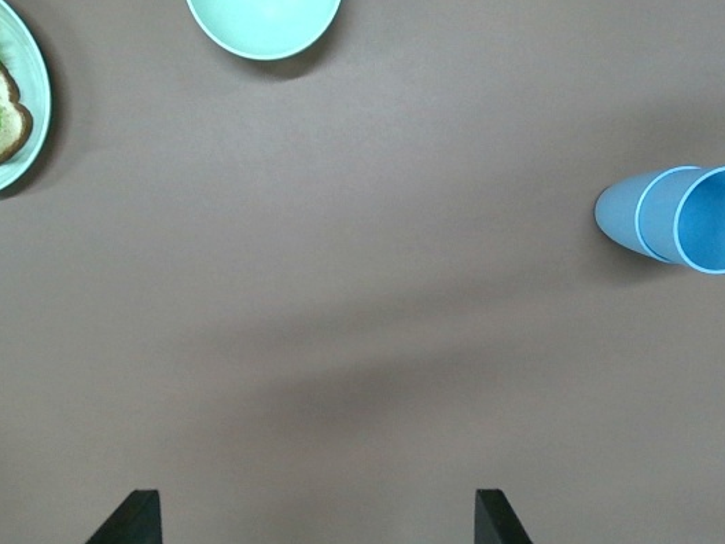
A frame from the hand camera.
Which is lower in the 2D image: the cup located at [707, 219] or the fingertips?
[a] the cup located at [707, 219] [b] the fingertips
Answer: b
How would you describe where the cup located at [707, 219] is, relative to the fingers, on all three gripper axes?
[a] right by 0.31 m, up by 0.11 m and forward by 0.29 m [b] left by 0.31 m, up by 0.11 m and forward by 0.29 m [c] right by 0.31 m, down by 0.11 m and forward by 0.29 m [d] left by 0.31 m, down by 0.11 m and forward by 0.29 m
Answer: a
